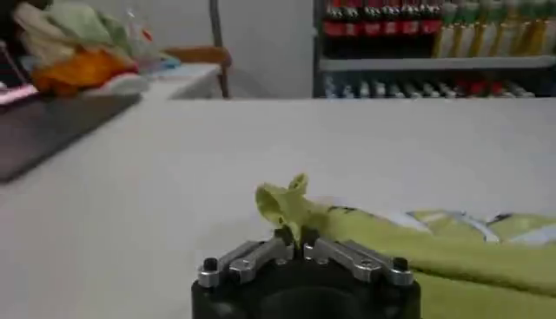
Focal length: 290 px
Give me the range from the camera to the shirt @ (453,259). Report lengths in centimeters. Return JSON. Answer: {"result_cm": 21.1}
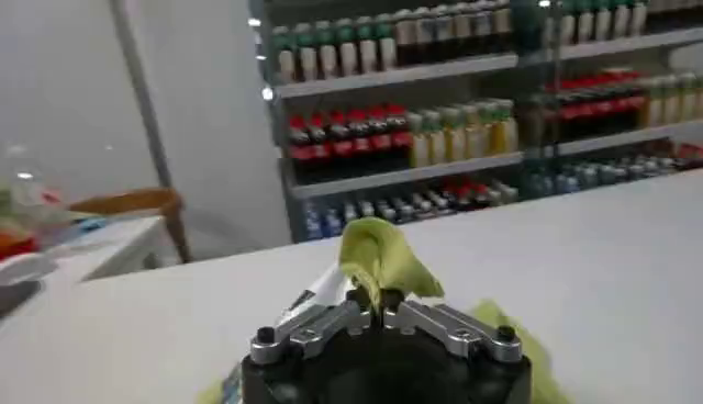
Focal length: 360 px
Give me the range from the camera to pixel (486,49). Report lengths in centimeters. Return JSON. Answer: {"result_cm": 136.1}
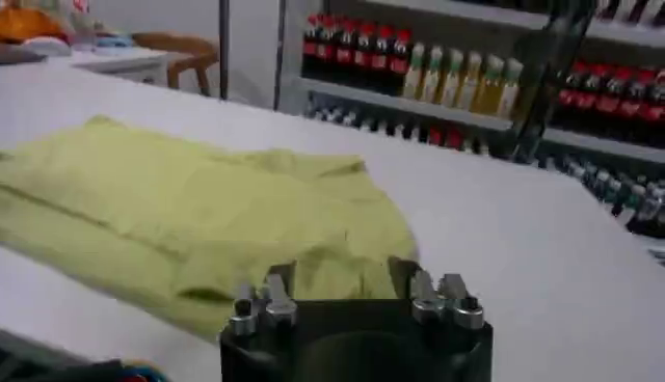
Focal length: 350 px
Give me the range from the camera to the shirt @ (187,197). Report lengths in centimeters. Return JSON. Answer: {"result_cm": 40.3}
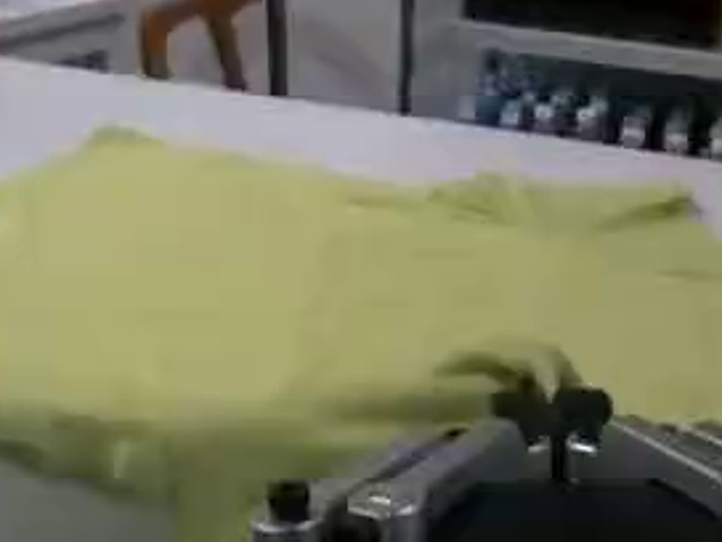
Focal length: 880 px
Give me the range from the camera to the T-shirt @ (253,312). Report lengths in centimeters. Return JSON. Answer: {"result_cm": 46.4}
